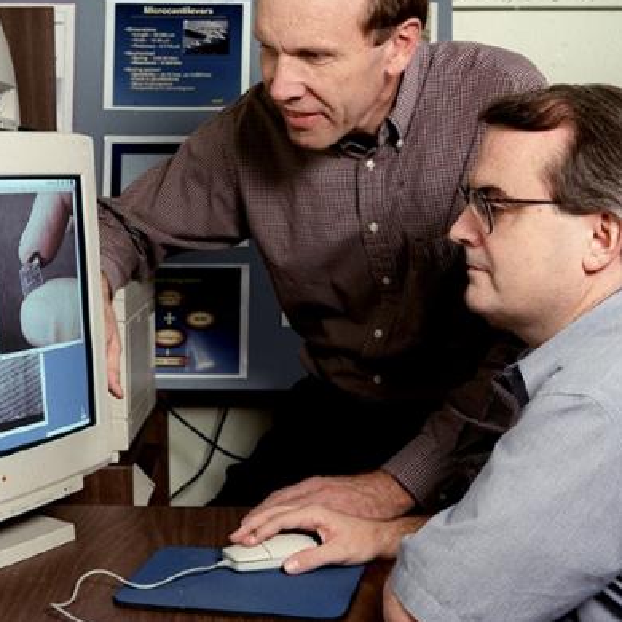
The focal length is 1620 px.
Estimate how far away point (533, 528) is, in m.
1.77
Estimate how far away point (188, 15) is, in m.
3.20
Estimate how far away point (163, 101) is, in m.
3.21
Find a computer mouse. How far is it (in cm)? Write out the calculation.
Location: (267, 552)
Edge pixels: (225, 562), (316, 541)
Apparent span = √((316 − 225)² + (562 − 541)²) = 93 px
True span ≈ 11.5 cm
Distance = focal length × true span ÷ apparent span = 1620 × 11.5 ÷ 93 = 200.3 cm
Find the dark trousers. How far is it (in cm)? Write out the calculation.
Location: (319, 440)
Edge pixels: (208, 503), (426, 404)
Apparent span = √((426 − 208)² + (503 − 404)²) = 239 px
True span ≈ 41.6 cm
Distance = focal length × true span ÷ apparent span = 1620 × 41.6 ÷ 239 = 282.0 cm
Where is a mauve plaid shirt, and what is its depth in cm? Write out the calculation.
Location: (345, 235)
Edge pixels: (192, 136), (504, 353)
Apparent span = √((504 − 192)² + (353 − 136)²) = 380 px
True span ≈ 61.0 cm
Distance = focal length × true span ÷ apparent span = 1620 × 61.0 ÷ 380 = 260.1 cm
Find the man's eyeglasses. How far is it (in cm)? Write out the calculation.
Location: (493, 204)
Edge pixels: (463, 198), (557, 204)
Apparent span = √((557 − 463)² + (204 − 198)²) = 94 px
True span ≈ 11.6 cm
Distance = focal length × true span ÷ apparent span = 1620 × 11.6 ÷ 94 = 199.9 cm
